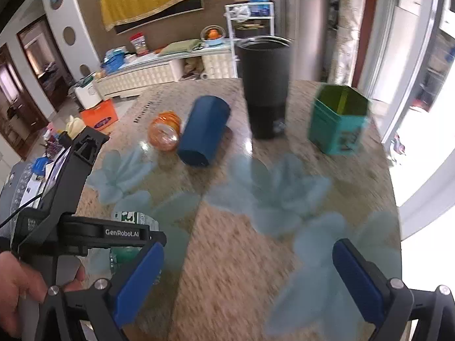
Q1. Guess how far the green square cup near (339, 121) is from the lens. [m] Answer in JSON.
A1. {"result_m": 0.263}

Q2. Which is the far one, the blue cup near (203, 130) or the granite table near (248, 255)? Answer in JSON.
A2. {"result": "blue cup"}

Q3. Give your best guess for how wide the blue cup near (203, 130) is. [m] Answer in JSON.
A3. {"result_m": 0.067}

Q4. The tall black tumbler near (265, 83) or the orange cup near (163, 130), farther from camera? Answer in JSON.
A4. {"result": "orange cup"}

